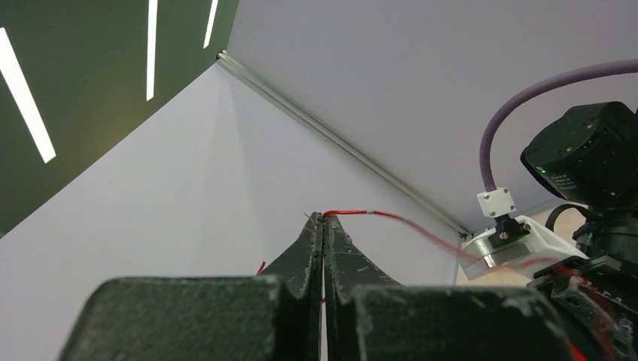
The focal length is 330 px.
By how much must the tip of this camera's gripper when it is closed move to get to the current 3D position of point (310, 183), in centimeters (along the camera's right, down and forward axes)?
(-3.9, -1.2, 76.6)

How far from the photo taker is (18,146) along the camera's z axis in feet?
6.95

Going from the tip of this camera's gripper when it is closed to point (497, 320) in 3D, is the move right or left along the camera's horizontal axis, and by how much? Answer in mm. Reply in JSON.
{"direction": "right", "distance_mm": 17}

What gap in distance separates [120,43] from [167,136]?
223.6 centimetres

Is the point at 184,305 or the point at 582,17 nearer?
the point at 184,305

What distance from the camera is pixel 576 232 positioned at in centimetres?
26.5

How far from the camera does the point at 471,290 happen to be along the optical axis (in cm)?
3.3

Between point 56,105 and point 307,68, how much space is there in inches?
88.84

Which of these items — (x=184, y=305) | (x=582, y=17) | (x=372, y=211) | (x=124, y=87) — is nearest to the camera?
(x=184, y=305)

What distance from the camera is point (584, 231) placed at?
259 millimetres

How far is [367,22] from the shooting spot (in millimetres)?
732

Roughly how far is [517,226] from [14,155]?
2.90m

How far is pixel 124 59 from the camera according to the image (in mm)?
2571

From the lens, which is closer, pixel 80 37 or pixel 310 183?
pixel 310 183

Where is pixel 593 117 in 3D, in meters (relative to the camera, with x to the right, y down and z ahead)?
(0.201, -0.047, 0.240)

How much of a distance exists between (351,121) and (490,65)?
1.273 feet

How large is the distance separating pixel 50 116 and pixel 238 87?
2073mm

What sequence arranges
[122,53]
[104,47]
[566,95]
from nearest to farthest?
1. [566,95]
2. [104,47]
3. [122,53]

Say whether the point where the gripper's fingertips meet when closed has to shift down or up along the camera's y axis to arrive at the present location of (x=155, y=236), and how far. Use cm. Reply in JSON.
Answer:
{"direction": "down", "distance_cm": 9.8}

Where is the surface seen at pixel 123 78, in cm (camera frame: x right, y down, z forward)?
(-165.8, -84.4, 265.9)

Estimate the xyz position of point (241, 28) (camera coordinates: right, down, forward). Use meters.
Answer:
(-0.227, -0.415, 0.883)

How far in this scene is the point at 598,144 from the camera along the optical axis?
0.767 feet

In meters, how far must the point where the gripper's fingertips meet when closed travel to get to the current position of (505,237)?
0.15

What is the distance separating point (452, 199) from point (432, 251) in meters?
0.17

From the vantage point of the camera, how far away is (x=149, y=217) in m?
0.69

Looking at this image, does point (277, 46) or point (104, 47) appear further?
point (104, 47)

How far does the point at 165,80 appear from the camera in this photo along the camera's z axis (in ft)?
10.43
